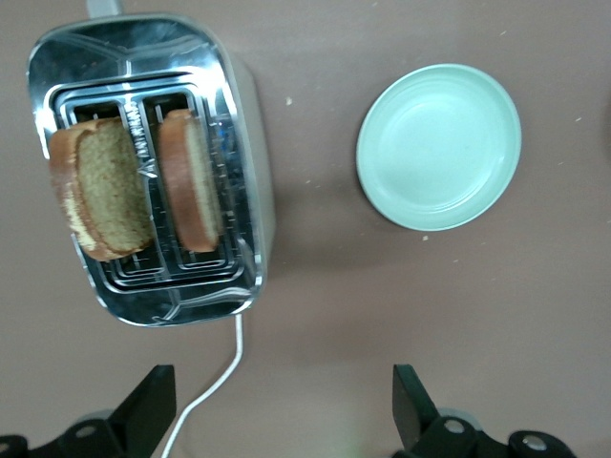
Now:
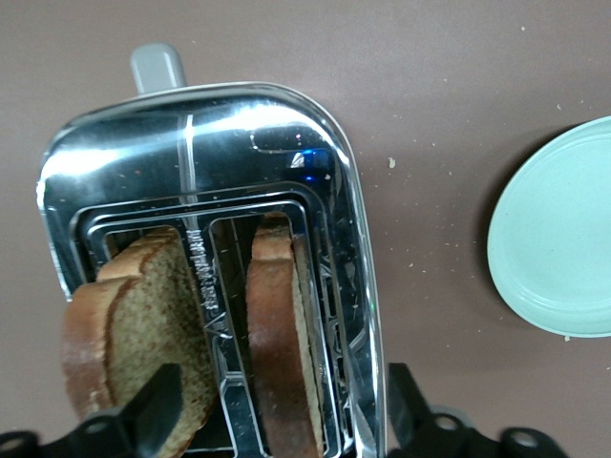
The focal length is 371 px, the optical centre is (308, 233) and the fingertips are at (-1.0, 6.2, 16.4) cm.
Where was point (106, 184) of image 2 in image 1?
[72, 71]
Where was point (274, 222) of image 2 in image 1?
[181, 106]
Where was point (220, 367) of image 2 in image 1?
[150, 200]
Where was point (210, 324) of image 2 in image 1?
[142, 168]
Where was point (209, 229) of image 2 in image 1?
[139, 104]
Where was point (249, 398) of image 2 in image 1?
[170, 223]
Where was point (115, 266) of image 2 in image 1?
[79, 125]
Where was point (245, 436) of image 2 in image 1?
[169, 252]
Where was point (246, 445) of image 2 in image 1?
[170, 259]
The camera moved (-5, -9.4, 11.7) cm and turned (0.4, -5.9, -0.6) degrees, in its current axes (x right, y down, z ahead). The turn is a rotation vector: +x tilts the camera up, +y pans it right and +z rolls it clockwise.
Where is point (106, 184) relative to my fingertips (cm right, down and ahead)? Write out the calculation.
In image 1: (72, 71)
Lens distortion: small
With the camera's turn undone = (72, 71) rotated by (-0.4, 5.9, 0.6) degrees = (125, 81)
Disparity in y = 81 - 184 = -103 px
Pixels from centre = 81 - 233 = -152 px
Depth = (focal length * move down - pixels from centre * move ahead) / disparity = (371 * (-9.4) - (-152) * 11.7) / (-103) = (-3487.4 - (-1778.4)) / (-103) = -1709 / (-103) = 16.6 cm
Right of the camera = (x - centre x) * depth / focal length = (106 - 308) * 16.6 / 371 = -9.0 cm
Down from the camera = (y - centre y) * depth / focal length = (184 - 233) * 16.6 / 371 = -2.2 cm
Offset = (right, down, depth) - fingertips = (-9.0, -2.2, 16.6) - (-1.0, 6.2, 16.4) = (-8.0, -8.4, 0.2) cm
Between the fingers? no
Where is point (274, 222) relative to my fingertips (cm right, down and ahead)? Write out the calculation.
In image 1: (181, 106)
Lens distortion: small
With the camera's turn undone = (181, 106) rotated by (-0.4, 5.9, 0.6) degrees = (224, 111)
Disparity in y = 111 - 222 = -111 px
Pixels from centre = 111 - 233 = -122 px
Depth = (focal length * move down - pixels from centre * move ahead) / disparity = (371 * (-9.4) - (-122) * 11.7) / (-111) = (-3487.4 - (-1427.4)) / (-111) = -2060 / (-111) = 18.6 cm
Right of the camera = (x - centre x) * depth / focal length = (274 - 308) * 18.6 / 371 = -1.7 cm
Down from the camera = (y - centre y) * depth / focal length = (222 - 233) * 18.6 / 371 = -0.6 cm
Offset = (right, down, depth) - fingertips = (-1.7, -0.6, 18.6) - (-1.0, 6.2, 16.4) = (-0.7, -6.8, 2.2) cm
Between the fingers? no
